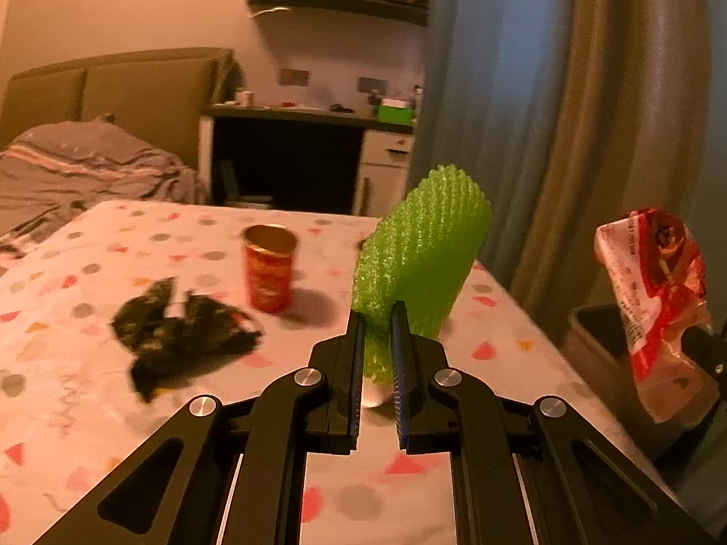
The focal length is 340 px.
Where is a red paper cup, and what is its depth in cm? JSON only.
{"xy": [269, 267], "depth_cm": 33.7}
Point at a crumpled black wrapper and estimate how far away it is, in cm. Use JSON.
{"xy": [182, 332], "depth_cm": 25.6}
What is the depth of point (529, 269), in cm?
63.6
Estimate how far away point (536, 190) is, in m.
0.637
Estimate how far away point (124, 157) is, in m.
1.229
